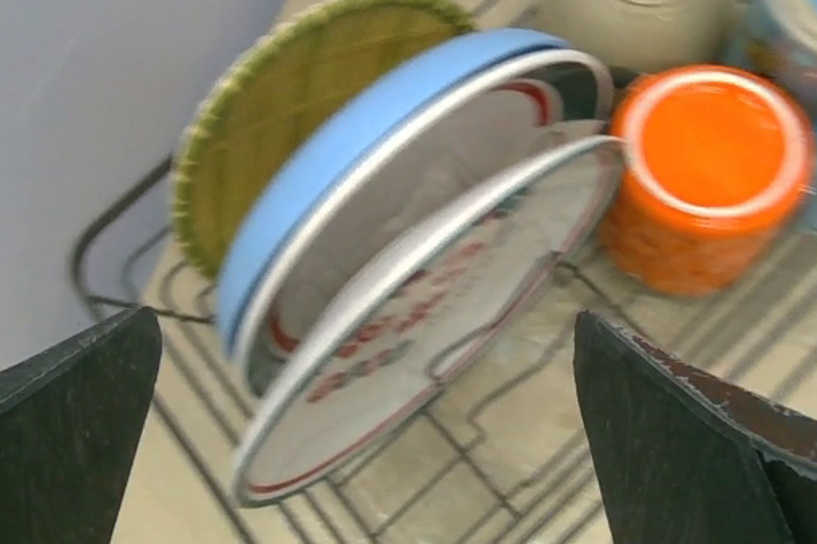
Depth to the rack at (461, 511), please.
36.6cm.

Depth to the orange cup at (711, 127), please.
29.8cm.

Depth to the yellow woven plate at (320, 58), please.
29.1cm.

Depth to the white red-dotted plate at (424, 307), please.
28.4cm.

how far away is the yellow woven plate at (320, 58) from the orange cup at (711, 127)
17.1cm.

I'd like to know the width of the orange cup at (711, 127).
7.2cm.

